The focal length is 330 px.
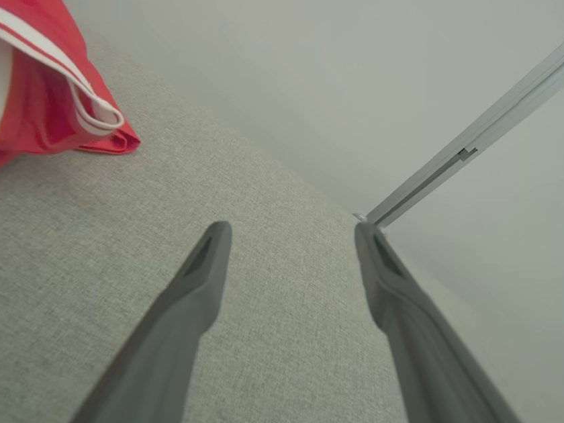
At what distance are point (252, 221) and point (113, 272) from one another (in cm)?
12.4

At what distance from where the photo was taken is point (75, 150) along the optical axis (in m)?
0.23

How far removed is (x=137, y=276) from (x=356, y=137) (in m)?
0.56

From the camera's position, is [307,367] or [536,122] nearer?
[307,367]

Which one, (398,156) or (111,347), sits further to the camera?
(398,156)

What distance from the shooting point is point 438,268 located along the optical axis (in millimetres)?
798

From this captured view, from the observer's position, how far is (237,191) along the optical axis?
12.15 inches

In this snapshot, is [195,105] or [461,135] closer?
[195,105]

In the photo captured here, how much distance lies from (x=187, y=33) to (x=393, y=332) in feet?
2.31

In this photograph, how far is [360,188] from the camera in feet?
2.37

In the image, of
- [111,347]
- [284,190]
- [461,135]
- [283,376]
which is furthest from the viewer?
[461,135]

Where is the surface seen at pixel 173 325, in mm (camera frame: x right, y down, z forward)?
(-23, 25, 72)

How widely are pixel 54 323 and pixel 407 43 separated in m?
0.63

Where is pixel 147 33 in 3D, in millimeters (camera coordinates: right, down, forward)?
(-265, -353, 653)

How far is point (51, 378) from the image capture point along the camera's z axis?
0.15m

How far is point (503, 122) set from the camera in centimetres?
60.0

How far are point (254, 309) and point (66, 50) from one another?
178 millimetres

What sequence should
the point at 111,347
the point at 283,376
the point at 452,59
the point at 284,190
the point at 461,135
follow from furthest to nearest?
1. the point at 461,135
2. the point at 452,59
3. the point at 284,190
4. the point at 283,376
5. the point at 111,347

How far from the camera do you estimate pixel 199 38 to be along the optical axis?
635mm

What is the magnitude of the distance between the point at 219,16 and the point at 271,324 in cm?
59.0

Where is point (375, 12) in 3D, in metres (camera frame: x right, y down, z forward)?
(0.161, -0.344, 0.546)

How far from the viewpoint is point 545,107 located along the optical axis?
569mm

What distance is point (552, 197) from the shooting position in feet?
2.11
